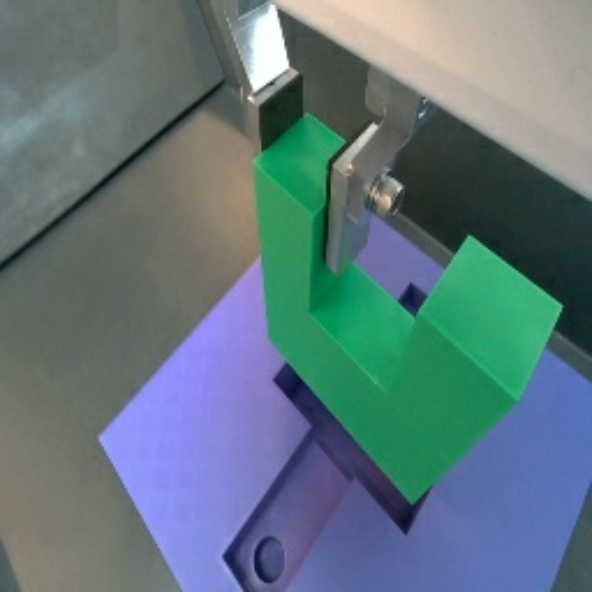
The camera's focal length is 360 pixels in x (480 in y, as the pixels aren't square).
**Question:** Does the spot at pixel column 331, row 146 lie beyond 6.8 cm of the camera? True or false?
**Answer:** True

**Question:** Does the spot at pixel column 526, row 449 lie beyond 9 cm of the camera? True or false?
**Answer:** True

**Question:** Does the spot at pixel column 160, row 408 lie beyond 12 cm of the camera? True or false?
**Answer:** True

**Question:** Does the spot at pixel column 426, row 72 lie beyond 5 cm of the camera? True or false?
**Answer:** True

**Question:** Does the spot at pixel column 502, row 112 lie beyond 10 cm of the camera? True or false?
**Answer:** False

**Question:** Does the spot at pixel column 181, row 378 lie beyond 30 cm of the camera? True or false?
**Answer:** False

